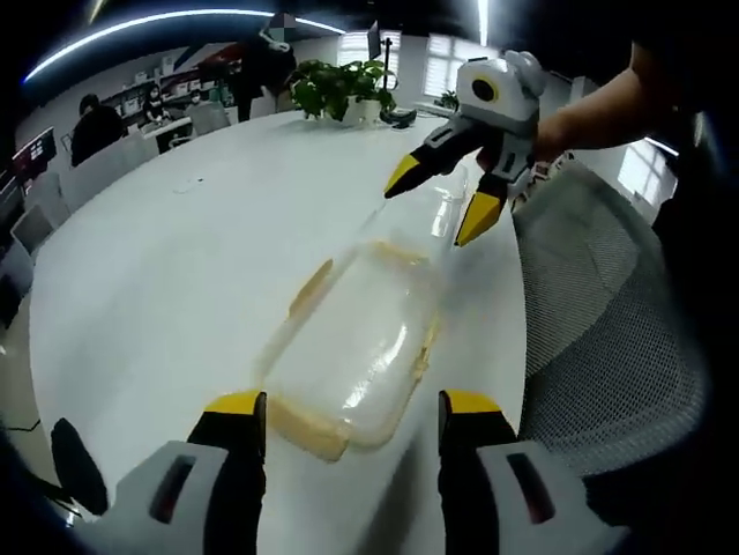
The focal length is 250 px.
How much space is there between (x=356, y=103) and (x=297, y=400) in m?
0.872

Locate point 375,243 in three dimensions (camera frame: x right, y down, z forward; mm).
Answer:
(12, -40, 274)

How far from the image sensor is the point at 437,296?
0.734ft

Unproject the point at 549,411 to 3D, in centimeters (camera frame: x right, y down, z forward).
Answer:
(16.0, 11.5, 14.4)

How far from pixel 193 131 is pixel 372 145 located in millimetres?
2170

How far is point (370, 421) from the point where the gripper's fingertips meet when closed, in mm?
47

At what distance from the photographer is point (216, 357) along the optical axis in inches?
6.38

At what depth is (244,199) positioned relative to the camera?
338 mm

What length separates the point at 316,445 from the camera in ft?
0.417

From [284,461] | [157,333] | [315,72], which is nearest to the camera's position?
[284,461]

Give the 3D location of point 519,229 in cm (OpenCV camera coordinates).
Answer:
(28.6, -9.2, 38.3)

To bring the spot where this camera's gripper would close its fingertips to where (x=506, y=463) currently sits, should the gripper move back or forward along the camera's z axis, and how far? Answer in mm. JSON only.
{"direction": "back", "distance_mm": 78}

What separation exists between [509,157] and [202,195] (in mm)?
458

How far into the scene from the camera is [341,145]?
0.566m

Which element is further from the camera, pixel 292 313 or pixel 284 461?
pixel 292 313

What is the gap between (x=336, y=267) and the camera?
243 millimetres

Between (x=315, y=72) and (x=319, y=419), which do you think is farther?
(x=315, y=72)

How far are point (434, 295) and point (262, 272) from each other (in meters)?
0.169

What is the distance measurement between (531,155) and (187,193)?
0.537m

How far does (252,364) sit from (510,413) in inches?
7.99

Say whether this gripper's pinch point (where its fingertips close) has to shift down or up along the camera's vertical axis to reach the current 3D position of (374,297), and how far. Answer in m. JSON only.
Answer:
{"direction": "up", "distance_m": 0.034}

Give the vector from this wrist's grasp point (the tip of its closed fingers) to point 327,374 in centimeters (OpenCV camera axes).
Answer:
(-2.4, 1.7, 4.1)

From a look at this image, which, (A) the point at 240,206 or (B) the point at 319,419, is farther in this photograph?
(A) the point at 240,206

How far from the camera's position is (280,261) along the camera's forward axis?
0.243 meters

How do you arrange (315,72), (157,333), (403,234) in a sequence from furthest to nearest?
(315,72), (403,234), (157,333)

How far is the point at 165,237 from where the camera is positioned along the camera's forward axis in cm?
26.5

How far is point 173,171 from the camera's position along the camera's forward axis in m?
0.471
